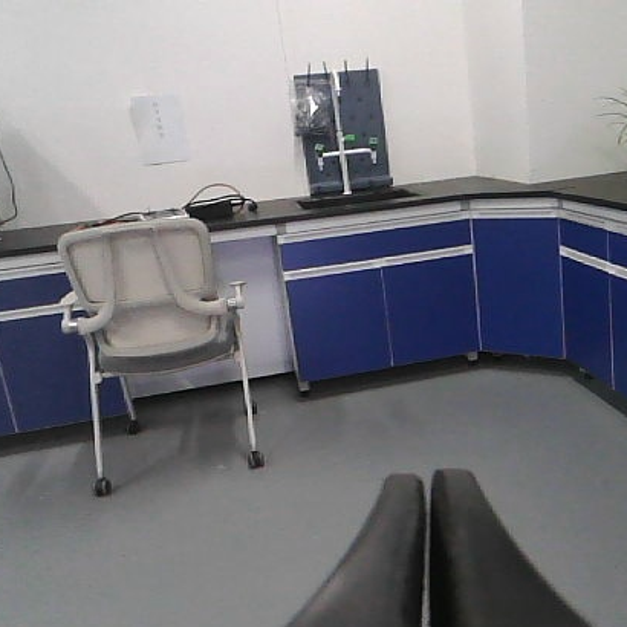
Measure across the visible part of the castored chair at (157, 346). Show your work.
Actual span ≈ 48.6 cm
Edges: (87, 359), (240, 332)
Span in the image = √((240 − 87)² + (359 − 332)²) = 155 px
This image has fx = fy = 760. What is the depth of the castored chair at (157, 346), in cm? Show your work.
Depth = focal length × actual span ÷ span in the image = 760 × 48.6 ÷ 155 = 238.3 cm
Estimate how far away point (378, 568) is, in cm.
8.7
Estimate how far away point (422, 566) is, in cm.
9.2
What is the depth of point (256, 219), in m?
2.816
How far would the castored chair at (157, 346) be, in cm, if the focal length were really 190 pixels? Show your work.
Depth = focal length × actual span ÷ span in the image = 190 × 48.6 ÷ 155 = 59.6 cm
